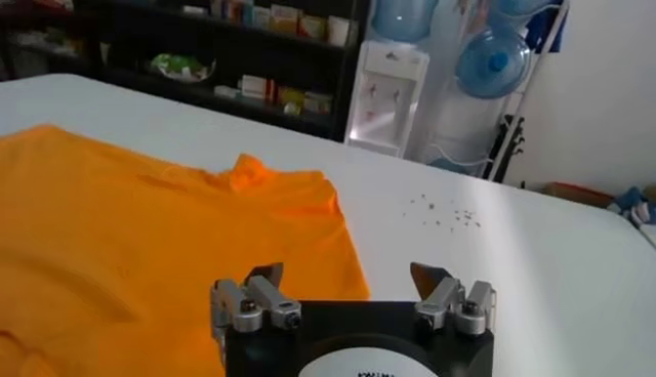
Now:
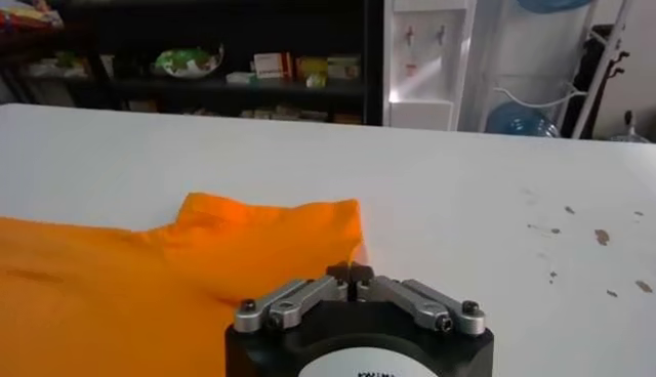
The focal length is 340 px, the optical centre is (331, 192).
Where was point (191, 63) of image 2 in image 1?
[186, 69]
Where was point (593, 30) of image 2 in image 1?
[505, 117]
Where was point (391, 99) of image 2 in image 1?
[351, 136]
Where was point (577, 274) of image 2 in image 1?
[415, 217]
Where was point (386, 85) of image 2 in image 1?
[350, 124]
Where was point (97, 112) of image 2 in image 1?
[146, 95]
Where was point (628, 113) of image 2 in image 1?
[523, 182]
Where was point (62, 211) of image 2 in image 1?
[146, 149]
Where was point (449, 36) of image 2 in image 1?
[402, 98]
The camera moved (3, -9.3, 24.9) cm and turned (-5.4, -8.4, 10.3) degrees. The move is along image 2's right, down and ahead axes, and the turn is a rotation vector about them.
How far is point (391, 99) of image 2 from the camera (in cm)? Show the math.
In image 1: (351, 136)
Lens distortion: small
With the camera's turn undone = (351, 136) rotated by (5.4, 8.4, -10.3) degrees = (389, 94)
Shift in y = 94 − 99 = -5 px, too small to triangulate
Depth ≈ 133.9 cm
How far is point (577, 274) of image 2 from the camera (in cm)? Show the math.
In image 1: (415, 217)
Lens distortion: small
With the camera's turn undone = (415, 217) rotated by (5.4, 8.4, -10.3) degrees = (470, 165)
Shift in y = 165 − 274 = -109 px
Pixels from centre = 165 − 192 = -27 px
Depth = (focal length × move down − pixels from centre × move ahead) / shift = (340 × (-9.3) − (-27) × 24.9) / (-109) = (-3162 − (-672.3)) / (-109) = -2489.7 / (-109) = 22.8 cm
